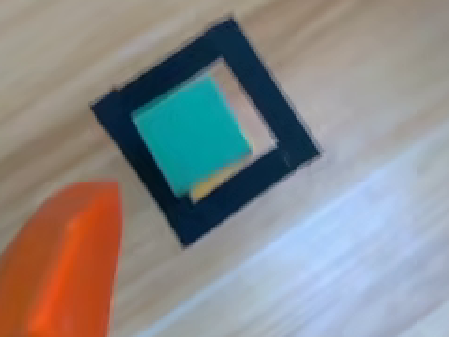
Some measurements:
(1) How wide is the green block located at (191,131), for grasping purposes (cm)? Reply in plain English.
Solution: The green block located at (191,131) is roughly 5.1 centimetres across.
(2) How far should the jaws open to grab the square located at (219,47) (cm)? Reply in plain English.
Solution: To fit around the square located at (219,47), the fingers should spread 10.0 centimetres.
